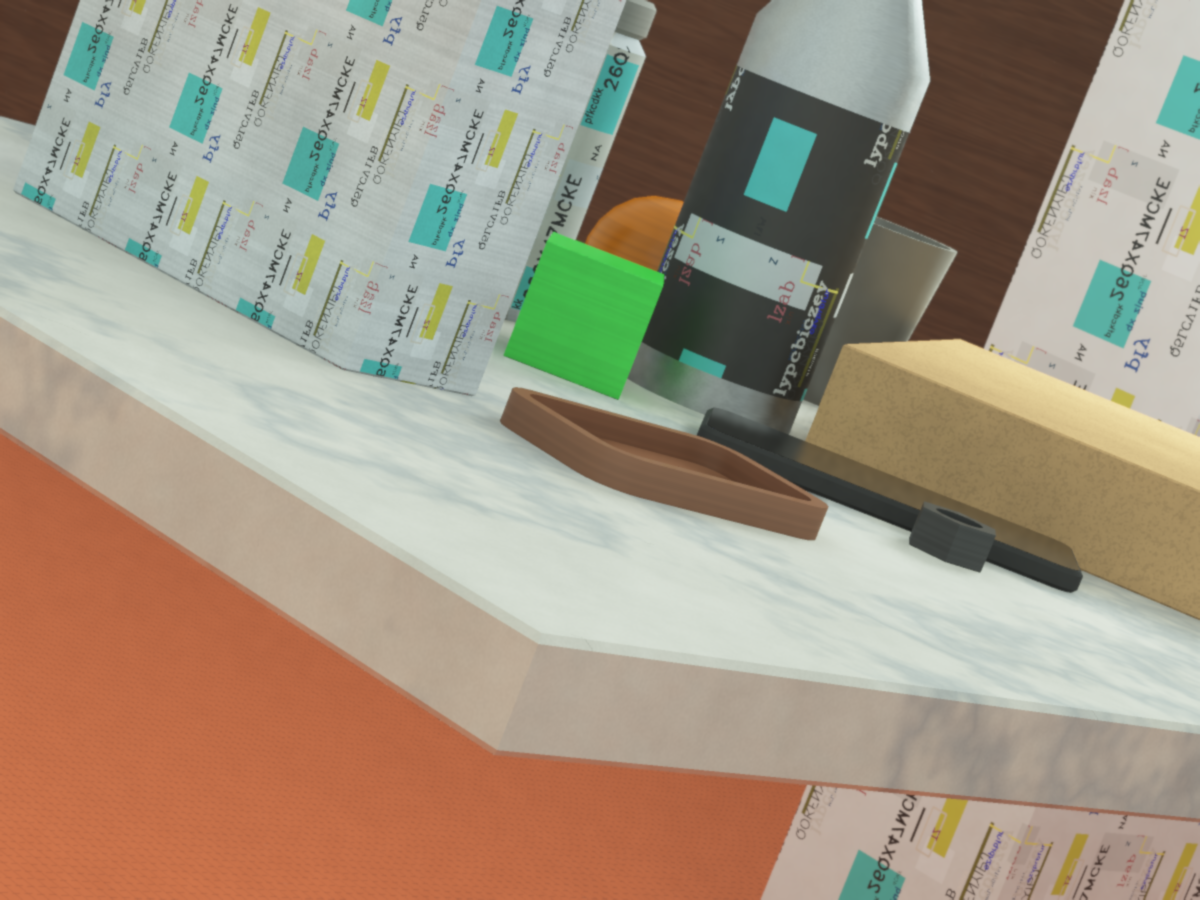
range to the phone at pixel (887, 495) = 1099 mm
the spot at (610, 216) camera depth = 1312 mm
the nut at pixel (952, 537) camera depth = 1055 mm
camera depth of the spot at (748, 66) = 1191 mm
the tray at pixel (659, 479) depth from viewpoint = 950 mm
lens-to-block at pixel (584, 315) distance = 1136 mm
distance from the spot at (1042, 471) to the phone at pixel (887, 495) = 93 mm
